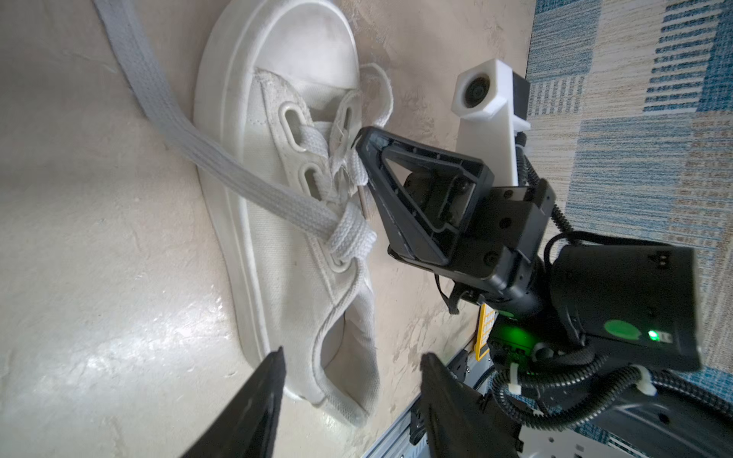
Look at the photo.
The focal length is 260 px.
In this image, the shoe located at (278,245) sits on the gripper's left.
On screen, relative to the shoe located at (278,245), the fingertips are lower.
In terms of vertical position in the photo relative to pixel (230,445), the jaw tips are further up.
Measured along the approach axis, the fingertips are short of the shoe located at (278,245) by 6 cm.
